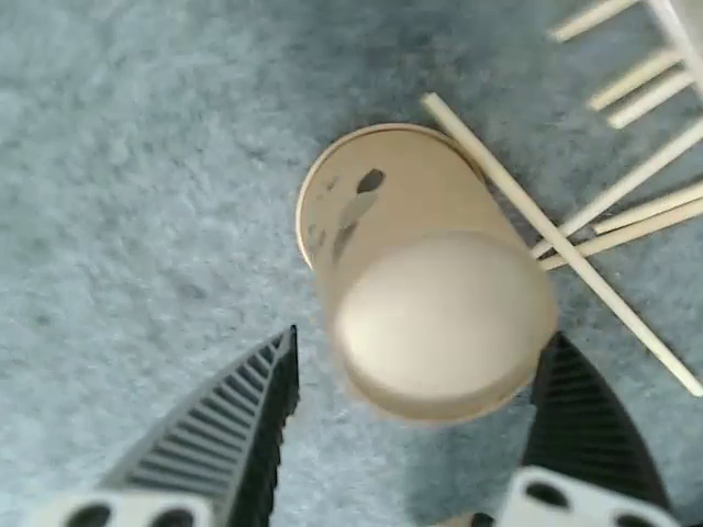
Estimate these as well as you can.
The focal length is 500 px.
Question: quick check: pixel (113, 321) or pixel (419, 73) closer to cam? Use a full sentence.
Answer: In this photo, of pixel (113, 321) and pixel (419, 73), the one closer to the camera is pixel (419, 73).

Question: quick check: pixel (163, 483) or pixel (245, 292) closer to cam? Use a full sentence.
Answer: In this photo, of pixel (163, 483) and pixel (245, 292), the one closer to the camera is pixel (163, 483).

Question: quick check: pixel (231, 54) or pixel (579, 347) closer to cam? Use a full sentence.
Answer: In this photo, of pixel (231, 54) and pixel (579, 347), the one closer to the camera is pixel (231, 54).

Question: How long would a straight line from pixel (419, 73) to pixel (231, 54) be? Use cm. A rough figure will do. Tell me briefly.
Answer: The distance separating pixel (419, 73) and pixel (231, 54) is roughly 6 cm.

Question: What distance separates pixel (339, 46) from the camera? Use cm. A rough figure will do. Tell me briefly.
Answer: The z-distance from the camera to pixel (339, 46) is 15 cm.

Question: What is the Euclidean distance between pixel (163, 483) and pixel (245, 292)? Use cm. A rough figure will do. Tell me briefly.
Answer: Going straight from pixel (163, 483) to pixel (245, 292) covers 12 cm.

